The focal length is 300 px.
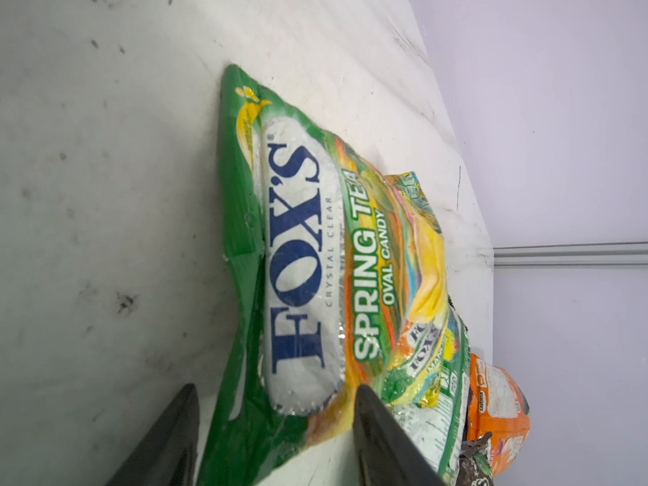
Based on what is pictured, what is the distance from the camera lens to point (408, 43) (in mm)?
296

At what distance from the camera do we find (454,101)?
42.3cm

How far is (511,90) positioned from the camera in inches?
15.70

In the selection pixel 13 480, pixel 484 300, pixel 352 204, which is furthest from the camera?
pixel 484 300

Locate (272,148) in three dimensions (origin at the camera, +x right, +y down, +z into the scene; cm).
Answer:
(-1.8, -3.1, 10.0)

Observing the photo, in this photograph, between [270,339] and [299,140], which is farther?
[299,140]

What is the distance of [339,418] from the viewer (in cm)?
9.4

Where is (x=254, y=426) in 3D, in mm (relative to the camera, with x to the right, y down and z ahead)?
(-19, 46, 79)

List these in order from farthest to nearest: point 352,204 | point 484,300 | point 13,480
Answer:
point 484,300 → point 352,204 → point 13,480

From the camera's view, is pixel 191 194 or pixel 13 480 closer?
pixel 13 480

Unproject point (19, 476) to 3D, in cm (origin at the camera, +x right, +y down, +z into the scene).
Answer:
(-6.8, 4.9, 5.8)

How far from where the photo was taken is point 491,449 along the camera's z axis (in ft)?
1.22

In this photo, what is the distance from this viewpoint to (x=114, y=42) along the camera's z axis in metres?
0.08

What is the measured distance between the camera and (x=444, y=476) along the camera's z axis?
211mm

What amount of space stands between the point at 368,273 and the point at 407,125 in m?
0.21

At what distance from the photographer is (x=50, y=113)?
6.4cm

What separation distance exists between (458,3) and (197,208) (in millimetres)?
368

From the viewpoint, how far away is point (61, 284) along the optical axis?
6.5cm

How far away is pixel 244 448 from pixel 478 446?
29.6 cm

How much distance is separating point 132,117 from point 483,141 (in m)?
0.49

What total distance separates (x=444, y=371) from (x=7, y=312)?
0.21 m

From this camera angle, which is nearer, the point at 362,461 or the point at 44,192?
the point at 44,192
